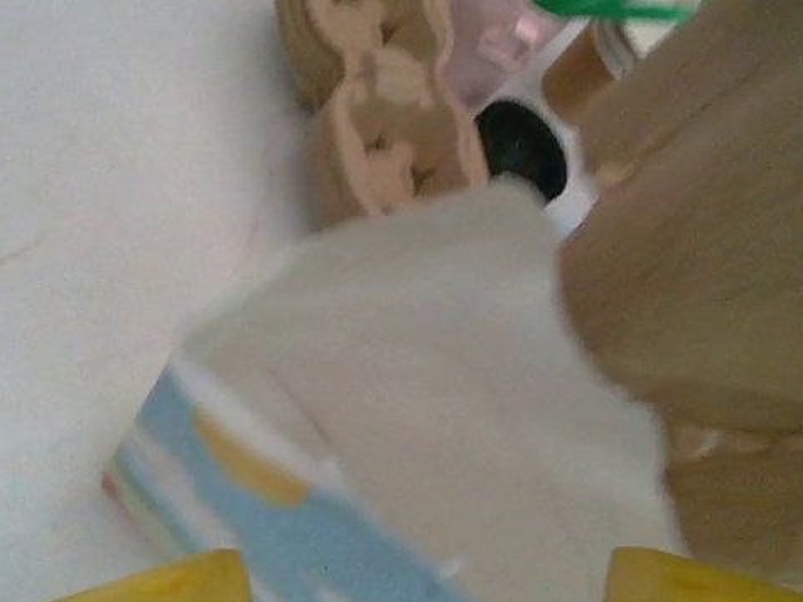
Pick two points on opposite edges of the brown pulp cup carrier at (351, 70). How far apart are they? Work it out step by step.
Actual size ≈ 10.6 cm
Opposite edges: (296, 84), (452, 47)
Size in pixels = sqrt((452 - 296)^2 + (84 - 47)^2) = 160 px
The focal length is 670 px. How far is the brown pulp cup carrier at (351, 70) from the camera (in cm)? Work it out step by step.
Depth = focal length * actual size / size in pixels = 670 * 10.6 / 160 = 44.4 cm
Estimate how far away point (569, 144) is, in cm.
60.8
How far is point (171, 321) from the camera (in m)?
0.381
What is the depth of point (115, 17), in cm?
41.5
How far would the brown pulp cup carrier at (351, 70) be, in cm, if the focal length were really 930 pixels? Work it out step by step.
Depth = focal length * actual size / size in pixels = 930 * 10.6 / 160 = 61.6 cm
